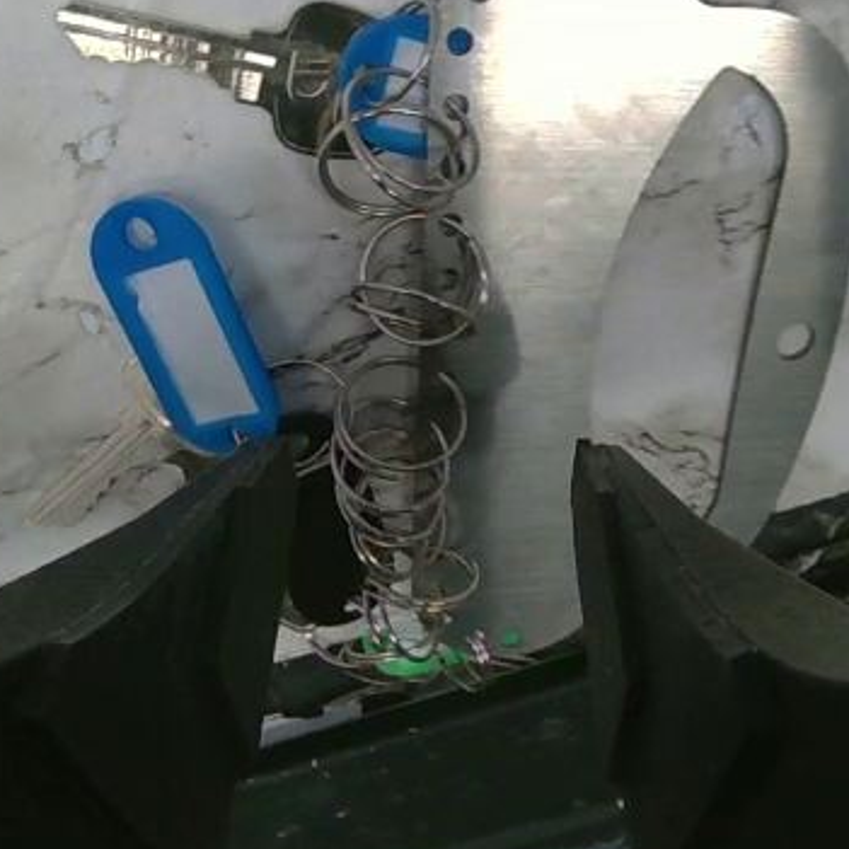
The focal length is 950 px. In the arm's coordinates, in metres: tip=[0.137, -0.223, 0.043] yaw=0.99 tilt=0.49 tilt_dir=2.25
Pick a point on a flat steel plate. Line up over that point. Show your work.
Flat steel plate: at (618, 211)
Spot straight below the gripper: (411, 378)
Gap right in the image ≈ 0.039 m
Gap up in the image ≈ 0.030 m
Image right, in the arm's axes = (cos(yaw), sin(yaw)) = (cos(0.99), sin(0.99)) = (0.549, 0.836)
Image up, in the arm's axes = (-sin(yaw), cos(yaw)) = (-0.836, 0.549)
Move = gap right * image right + gap up * image up = 0.039 * (0.549, 0.836) + 0.030 * (-0.836, 0.549) = (-0.004, 0.049) m
Target = tip + move = (0.137, -0.223) + (-0.004, 0.049) = (0.133, -0.174) m
Distance to move = sqrt((-0.004)^2 + 0.049^2) = 0.049 m
Lined up before moving (within 0.02 m)? 0.049 >= 0.02, so no
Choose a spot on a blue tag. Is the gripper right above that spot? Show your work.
Blue tag: at (185, 322)
Spot straight below the gripper: (411, 378)
Gap right in the image ≈ -0.039 m
Gap up in the image ≈ 0.015 m
Image right, in the arm's axes = (cos(yaw), sin(yaw)) = (cos(0.99), sin(0.99)) = (0.549, 0.836)
Image up, in the arm's axes = (-sin(yaw), cos(yaw)) = (-0.836, 0.549)
Move = gap right * image right + gap up * image up = -0.039 * (0.549, 0.836) + 0.015 * (-0.836, 0.549) = (-0.034, -0.024) m
Target = tip + move = (0.137, -0.223) + (-0.034, -0.024) = (0.103, -0.247) m
Distance to move = sqrt((-0.034)^2 + (-0.024)^2) = 0.042 m
Lined up (within 0.02 m)? 0.042 >= 0.02, so no
